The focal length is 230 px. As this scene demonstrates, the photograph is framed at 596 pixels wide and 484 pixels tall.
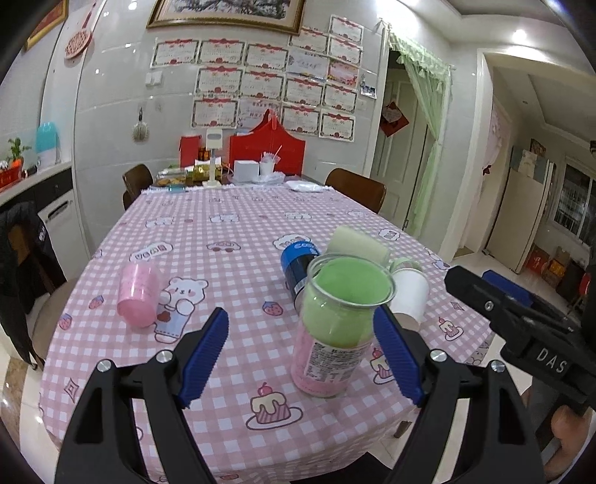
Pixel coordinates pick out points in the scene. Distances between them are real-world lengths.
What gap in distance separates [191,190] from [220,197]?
154 millimetres

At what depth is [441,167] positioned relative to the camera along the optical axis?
1945mm

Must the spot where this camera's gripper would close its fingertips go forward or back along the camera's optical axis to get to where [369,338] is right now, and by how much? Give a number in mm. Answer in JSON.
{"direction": "forward", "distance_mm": 32}

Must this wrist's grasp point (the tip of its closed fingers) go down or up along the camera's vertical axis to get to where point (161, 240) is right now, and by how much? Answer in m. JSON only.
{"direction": "up", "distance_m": 0.053}

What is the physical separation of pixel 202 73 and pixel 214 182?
780mm

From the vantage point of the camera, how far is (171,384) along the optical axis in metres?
0.06

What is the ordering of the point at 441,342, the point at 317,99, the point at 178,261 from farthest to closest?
the point at 317,99
the point at 178,261
the point at 441,342

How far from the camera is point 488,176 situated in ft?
7.21

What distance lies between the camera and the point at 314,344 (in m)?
0.17

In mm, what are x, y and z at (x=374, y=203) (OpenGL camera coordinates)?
(342, 208, -988)

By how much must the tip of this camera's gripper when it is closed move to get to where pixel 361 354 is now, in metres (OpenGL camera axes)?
(0.052, -0.053, -0.041)

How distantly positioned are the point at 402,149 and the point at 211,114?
194.0 centimetres

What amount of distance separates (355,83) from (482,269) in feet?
8.38

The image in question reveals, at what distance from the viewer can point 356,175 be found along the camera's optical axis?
113.2cm

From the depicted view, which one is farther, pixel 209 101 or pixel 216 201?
pixel 209 101

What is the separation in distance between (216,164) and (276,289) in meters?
0.82

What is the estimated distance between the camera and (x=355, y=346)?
16.0 cm

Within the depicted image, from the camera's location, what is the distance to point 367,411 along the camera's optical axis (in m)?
0.19

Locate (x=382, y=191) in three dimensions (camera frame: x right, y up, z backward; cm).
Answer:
(37.9, 26.3, -97.4)

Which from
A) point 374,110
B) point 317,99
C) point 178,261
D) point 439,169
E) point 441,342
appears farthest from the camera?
point 439,169

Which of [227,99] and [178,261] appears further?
[227,99]

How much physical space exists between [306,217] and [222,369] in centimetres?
50.1

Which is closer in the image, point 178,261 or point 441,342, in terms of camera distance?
point 441,342

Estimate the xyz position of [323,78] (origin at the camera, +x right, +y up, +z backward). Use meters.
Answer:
(0.159, 1.130, -1.215)

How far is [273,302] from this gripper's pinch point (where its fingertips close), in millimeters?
205

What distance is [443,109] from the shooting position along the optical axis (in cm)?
162.3

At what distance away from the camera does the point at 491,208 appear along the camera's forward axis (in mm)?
2358
